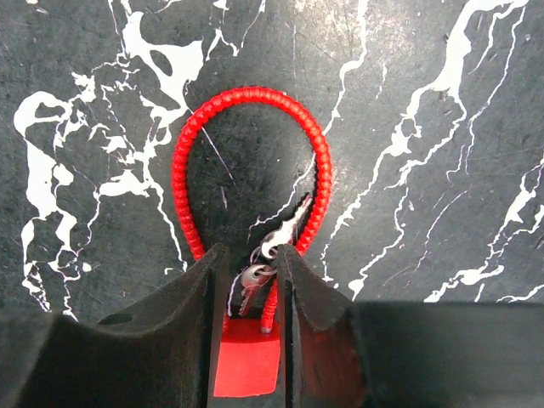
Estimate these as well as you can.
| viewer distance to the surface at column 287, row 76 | 13.3 centimeters |
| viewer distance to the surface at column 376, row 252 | 16.7 centimeters |
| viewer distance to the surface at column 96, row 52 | 12.5 centimeters |
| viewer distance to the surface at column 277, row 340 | 16.8 centimeters |
